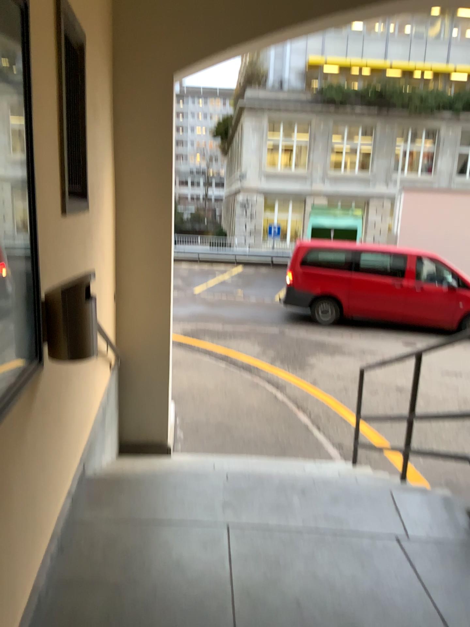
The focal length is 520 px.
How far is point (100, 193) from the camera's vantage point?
324cm

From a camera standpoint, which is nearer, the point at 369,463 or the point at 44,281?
the point at 44,281

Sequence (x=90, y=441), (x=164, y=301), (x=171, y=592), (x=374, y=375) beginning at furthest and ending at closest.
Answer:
(x=164, y=301), (x=374, y=375), (x=90, y=441), (x=171, y=592)

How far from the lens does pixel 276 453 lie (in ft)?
14.8

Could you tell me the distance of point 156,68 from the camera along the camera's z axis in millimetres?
4043

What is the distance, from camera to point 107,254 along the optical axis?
11.7 feet

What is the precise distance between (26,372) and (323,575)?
4.54 feet

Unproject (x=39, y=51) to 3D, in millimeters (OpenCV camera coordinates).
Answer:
(-687, -899, 1823)

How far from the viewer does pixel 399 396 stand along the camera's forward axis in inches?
144

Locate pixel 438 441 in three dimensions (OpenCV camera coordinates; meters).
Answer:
(1.19, 0.78, 3.01)

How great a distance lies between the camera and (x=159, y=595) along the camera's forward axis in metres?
1.87

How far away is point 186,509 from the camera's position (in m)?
2.41

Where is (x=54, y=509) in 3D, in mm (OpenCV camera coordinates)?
(-728, 820, 2090)

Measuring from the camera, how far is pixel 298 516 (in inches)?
95.0

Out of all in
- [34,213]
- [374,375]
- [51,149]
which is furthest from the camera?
[374,375]

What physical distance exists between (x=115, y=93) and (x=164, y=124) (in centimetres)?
45

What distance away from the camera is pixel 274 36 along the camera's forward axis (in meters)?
3.83

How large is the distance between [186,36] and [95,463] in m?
3.22

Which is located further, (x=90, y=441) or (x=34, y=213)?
(x=90, y=441)

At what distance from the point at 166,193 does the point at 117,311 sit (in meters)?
1.08

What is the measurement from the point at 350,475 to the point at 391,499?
0.79 feet

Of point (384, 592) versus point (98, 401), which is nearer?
point (384, 592)

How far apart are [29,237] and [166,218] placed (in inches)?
110
